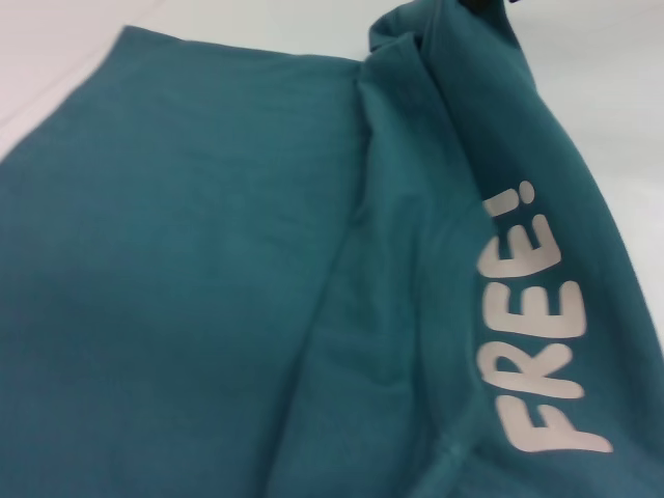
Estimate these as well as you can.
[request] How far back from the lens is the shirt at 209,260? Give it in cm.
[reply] 36.9 cm
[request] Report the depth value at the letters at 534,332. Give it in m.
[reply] 0.335 m
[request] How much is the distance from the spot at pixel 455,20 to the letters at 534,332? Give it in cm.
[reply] 21.1 cm
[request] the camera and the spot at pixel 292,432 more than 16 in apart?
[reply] no
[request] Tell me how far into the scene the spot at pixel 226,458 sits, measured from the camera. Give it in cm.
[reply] 27.8 cm
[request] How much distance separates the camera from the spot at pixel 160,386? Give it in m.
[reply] 0.305 m
